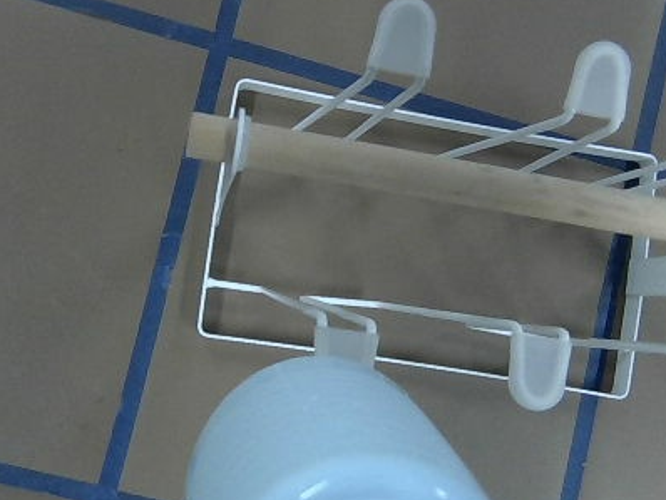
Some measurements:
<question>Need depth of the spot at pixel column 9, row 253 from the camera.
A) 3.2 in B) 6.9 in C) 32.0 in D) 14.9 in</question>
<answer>D</answer>
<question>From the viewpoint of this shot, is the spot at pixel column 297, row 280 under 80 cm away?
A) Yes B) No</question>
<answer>A</answer>
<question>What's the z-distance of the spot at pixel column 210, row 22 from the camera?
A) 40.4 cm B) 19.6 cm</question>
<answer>A</answer>
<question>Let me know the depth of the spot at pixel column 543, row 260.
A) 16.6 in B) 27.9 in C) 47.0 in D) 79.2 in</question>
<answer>A</answer>
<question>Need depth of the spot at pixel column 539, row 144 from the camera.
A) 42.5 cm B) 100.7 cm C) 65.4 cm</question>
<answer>A</answer>
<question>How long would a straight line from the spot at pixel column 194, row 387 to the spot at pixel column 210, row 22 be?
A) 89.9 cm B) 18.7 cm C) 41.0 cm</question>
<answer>B</answer>
